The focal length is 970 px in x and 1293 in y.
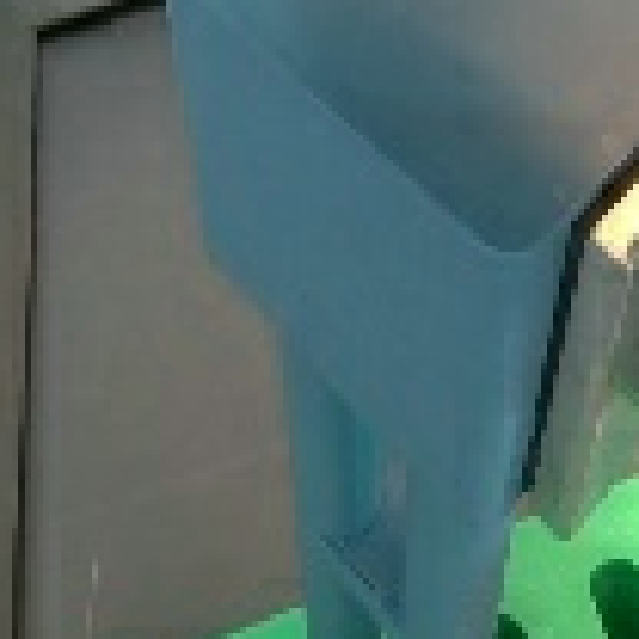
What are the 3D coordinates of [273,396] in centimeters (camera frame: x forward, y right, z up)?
(37.9, -1.8, -2.3)

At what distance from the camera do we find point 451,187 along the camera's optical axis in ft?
0.39

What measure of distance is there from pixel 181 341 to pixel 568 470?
0.28m

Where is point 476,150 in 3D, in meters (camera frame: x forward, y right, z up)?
(0.120, 0.019, 0.015)

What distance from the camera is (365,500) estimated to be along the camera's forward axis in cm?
19.4

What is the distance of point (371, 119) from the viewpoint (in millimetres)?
123

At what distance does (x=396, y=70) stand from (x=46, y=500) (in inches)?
11.02

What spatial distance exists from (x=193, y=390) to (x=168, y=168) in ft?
0.36

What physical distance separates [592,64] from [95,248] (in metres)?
0.34

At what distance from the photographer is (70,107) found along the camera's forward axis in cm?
50.5

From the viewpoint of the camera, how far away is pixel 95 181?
470 millimetres

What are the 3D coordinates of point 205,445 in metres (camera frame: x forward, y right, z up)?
(0.371, -0.044, -0.037)

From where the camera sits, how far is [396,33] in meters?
0.13

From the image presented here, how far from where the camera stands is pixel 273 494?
0.35 m

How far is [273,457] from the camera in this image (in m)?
0.36

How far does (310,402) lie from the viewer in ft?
0.59
